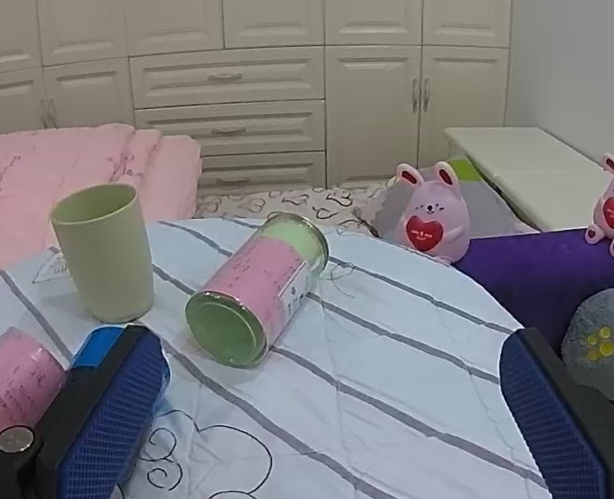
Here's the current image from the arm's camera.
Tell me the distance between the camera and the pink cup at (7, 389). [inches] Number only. 10.9
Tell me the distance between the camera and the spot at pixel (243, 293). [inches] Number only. 13.9
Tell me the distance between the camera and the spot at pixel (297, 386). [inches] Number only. 13.9
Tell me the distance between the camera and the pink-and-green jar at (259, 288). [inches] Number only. 14.4
